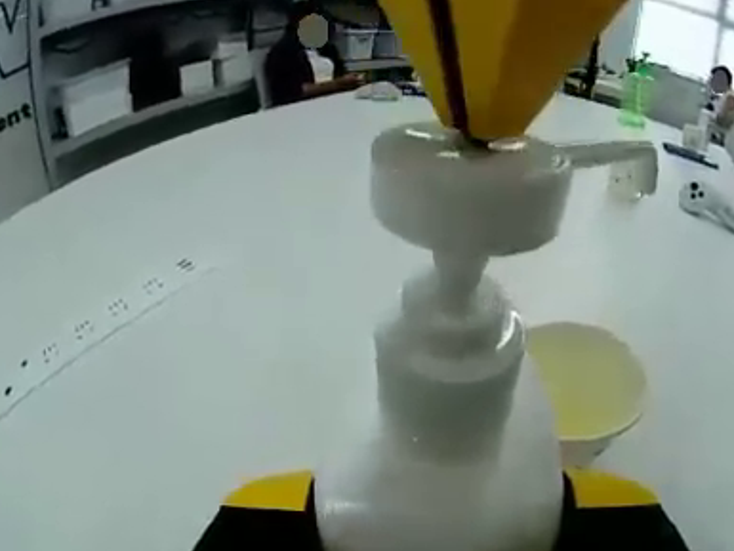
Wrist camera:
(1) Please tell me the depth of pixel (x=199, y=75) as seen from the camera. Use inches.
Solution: 82.3 inches
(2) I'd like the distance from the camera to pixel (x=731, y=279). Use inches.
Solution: 14.1 inches
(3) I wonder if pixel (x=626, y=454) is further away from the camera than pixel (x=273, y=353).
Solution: no
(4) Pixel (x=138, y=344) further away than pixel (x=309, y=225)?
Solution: no
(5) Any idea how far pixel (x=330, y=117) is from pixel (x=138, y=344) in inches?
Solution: 31.8 inches
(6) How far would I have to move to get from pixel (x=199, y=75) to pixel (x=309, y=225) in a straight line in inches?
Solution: 87.3 inches
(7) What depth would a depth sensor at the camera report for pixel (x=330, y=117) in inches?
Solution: 38.3 inches
